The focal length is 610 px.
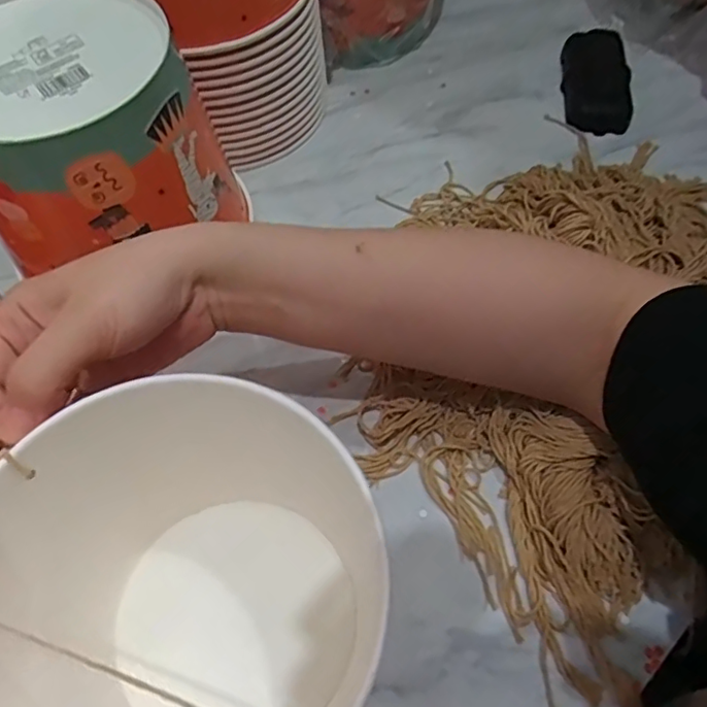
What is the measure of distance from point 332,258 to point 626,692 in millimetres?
268

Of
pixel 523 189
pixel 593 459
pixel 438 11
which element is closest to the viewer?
pixel 593 459

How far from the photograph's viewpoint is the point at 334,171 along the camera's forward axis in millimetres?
489

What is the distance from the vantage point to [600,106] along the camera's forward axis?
1.646ft

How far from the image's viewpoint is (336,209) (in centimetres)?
47.4

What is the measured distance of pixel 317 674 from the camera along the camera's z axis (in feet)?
1.007

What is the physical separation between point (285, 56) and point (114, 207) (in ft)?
0.662

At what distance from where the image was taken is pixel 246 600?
0.326 metres

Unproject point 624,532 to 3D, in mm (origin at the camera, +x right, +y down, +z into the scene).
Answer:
(150, 99, 330)

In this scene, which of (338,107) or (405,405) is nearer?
(405,405)

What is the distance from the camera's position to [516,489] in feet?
1.156

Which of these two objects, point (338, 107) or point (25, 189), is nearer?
point (25, 189)

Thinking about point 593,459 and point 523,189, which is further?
point 523,189

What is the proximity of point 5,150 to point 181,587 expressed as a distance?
0.239 m

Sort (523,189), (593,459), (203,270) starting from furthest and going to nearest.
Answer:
(523,189) → (593,459) → (203,270)

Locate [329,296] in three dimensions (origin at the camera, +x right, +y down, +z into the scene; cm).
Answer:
(-1.2, -2.9, 30.8)

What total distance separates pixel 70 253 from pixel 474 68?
0.395m

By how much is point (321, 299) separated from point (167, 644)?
7.82 inches

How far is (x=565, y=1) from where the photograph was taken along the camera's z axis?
0.603m

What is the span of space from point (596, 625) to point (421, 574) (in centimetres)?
9.7

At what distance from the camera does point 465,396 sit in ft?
1.224

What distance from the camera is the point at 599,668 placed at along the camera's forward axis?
0.311 m

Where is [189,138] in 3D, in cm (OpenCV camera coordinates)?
(-9.1, -11.8, 34.1)
